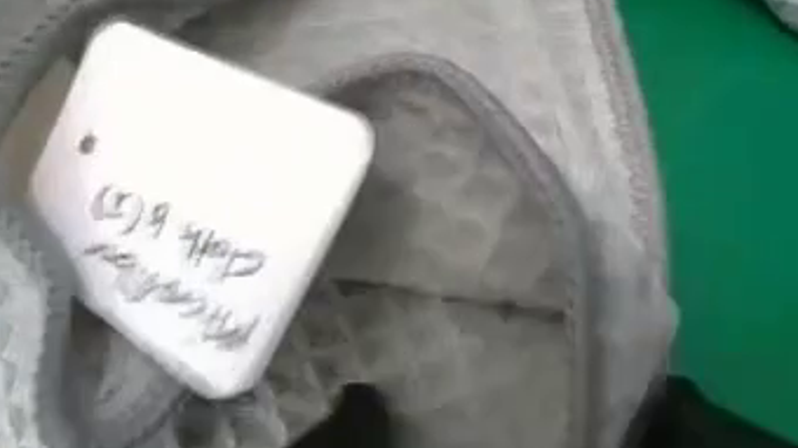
* **object width the white tag:** 0.040 m
